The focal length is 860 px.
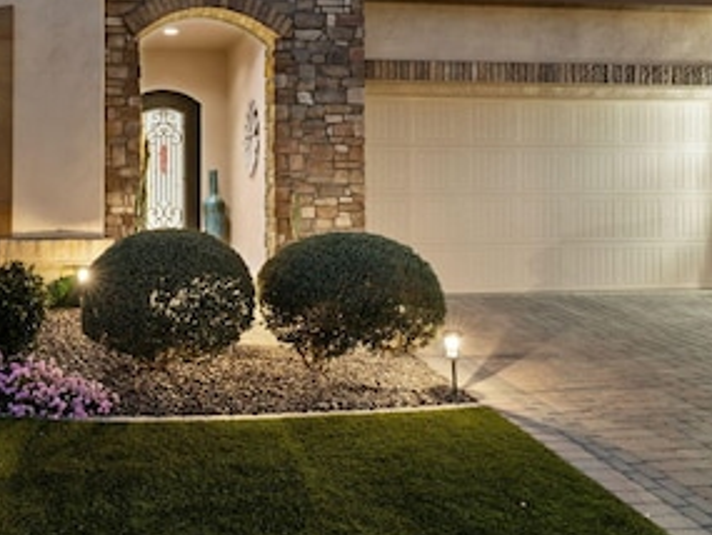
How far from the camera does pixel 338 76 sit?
1031cm

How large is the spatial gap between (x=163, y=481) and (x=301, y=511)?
0.80m

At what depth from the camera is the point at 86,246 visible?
8.49 m

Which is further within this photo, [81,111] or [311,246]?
[81,111]

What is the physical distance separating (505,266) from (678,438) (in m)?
5.88

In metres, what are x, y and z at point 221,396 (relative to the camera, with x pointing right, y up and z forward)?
(-1.01, -0.93, 6.37)

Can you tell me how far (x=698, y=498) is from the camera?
17.0 feet

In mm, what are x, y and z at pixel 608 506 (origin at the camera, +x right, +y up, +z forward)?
(1305, -1239, 4933)

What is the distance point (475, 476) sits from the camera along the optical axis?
17.0 ft

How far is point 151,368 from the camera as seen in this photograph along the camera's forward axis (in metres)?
6.73

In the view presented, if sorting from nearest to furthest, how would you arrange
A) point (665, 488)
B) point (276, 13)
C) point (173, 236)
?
1. point (665, 488)
2. point (173, 236)
3. point (276, 13)

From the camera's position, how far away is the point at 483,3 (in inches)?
432

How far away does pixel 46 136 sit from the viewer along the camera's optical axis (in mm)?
8360

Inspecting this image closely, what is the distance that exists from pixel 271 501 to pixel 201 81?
10277mm

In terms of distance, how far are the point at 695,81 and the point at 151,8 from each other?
715cm

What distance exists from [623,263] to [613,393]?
5534 mm

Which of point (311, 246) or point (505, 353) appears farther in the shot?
point (505, 353)

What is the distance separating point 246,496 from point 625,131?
361 inches

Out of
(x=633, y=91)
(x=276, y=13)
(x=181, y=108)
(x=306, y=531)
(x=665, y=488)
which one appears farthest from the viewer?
(x=181, y=108)

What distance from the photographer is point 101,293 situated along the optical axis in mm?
6388

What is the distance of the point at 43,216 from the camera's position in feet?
27.7

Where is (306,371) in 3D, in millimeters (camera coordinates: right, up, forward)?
(-432, -835, 7188)
